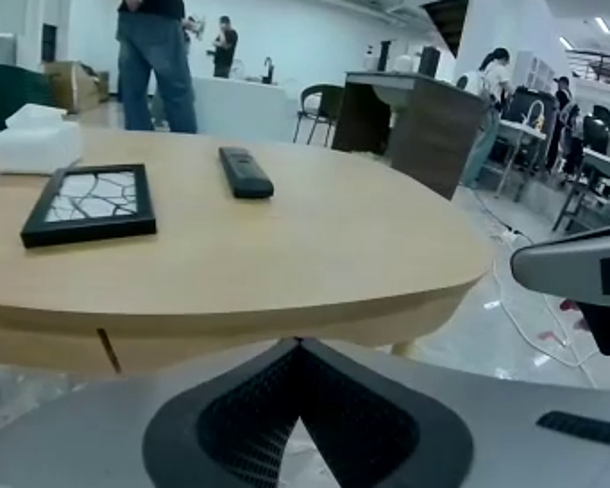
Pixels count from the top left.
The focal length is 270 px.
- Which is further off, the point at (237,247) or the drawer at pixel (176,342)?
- the point at (237,247)
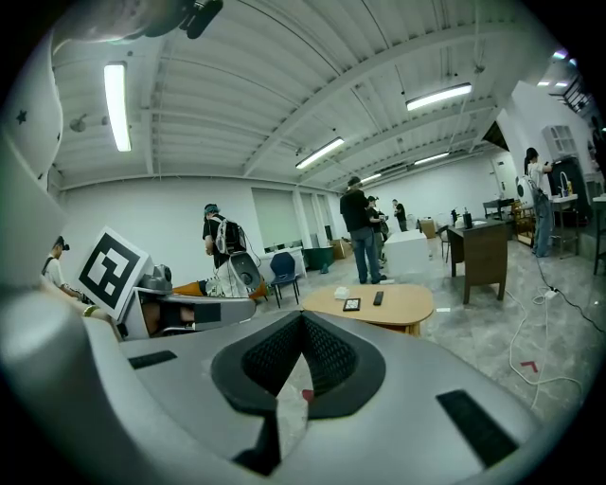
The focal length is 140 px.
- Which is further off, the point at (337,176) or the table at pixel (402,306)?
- the point at (337,176)
